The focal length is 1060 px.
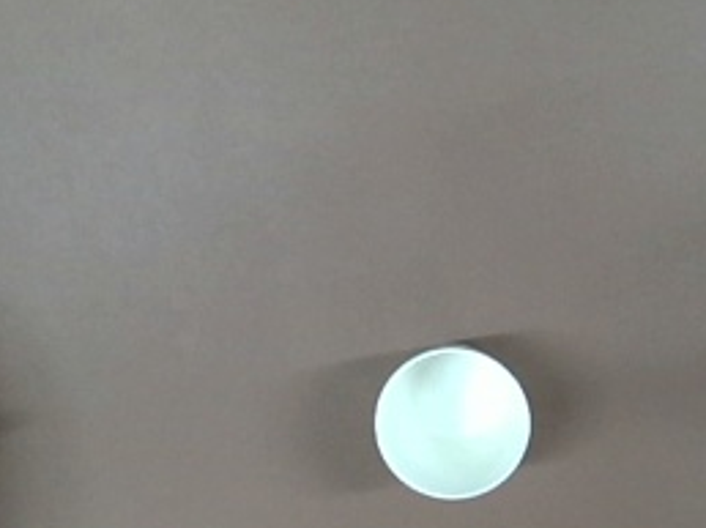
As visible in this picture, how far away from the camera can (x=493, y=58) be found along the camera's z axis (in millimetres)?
591

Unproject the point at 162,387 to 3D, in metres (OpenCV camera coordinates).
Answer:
(-0.110, 0.072, 0.615)

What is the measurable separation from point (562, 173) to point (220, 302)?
8.09 inches

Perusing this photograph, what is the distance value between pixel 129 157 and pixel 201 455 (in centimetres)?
17.5

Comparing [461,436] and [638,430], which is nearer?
[461,436]

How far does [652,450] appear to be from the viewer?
1.971 feet

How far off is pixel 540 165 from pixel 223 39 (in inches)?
7.40

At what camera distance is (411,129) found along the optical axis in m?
0.596

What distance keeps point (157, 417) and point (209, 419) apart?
0.031 m

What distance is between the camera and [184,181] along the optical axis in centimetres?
60.6

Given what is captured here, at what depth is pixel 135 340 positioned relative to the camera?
0.614 metres

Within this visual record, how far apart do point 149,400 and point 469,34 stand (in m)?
0.275

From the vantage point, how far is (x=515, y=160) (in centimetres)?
59.4

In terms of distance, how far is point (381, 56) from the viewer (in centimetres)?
59.4

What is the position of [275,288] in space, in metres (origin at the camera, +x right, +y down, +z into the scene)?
(-0.044, 0.015, 0.607)

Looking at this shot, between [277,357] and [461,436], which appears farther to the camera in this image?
[277,357]

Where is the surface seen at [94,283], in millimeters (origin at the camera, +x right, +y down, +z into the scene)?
(-148, 12, 613)

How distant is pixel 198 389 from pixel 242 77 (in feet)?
0.584

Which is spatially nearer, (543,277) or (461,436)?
(461,436)

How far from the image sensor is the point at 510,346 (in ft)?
1.973

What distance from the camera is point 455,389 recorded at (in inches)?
20.61
